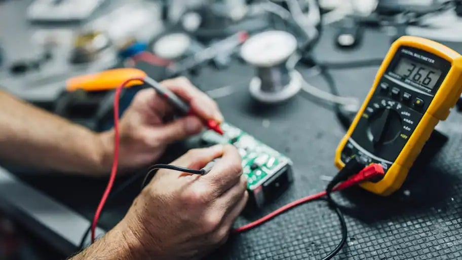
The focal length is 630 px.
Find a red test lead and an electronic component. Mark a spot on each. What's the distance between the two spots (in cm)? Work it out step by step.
Red test lead: at (344, 185), depth: about 65.5 cm
Electronic component: at (256, 162), depth: about 67.2 cm
Difference across the image: about 9.5 cm
Depth difference = 67.2 - 65.5 = 1.7 cm
Distance = sqrt(difference across the image^2 + depth difference^2) = sqrt(9.5^2 + 1.7^2) = 9.7 cm
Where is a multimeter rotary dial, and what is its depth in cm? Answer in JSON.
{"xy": [384, 122], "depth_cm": 64.3}
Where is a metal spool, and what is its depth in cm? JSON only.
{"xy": [272, 66], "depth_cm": 76.5}
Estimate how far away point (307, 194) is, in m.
0.676
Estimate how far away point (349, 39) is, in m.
0.863
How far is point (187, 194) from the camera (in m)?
0.601
